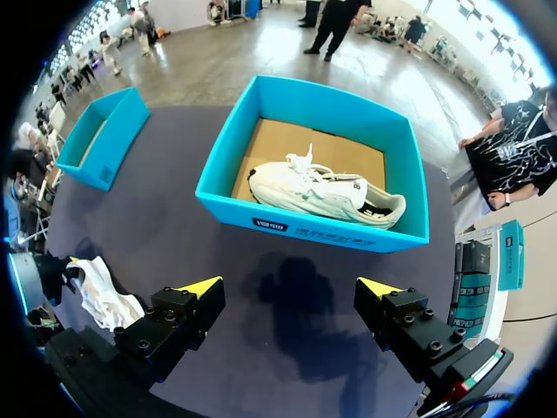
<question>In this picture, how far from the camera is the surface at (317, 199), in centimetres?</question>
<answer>about 29.1 centimetres</answer>
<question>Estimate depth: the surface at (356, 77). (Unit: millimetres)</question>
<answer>about 1847 millimetres</answer>
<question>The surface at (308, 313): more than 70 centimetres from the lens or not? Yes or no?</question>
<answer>no</answer>
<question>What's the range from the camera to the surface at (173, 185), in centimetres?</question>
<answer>about 36.6 centimetres</answer>
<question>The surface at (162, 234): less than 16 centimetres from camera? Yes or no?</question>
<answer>no</answer>
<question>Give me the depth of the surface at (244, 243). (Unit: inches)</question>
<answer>about 13.7 inches</answer>
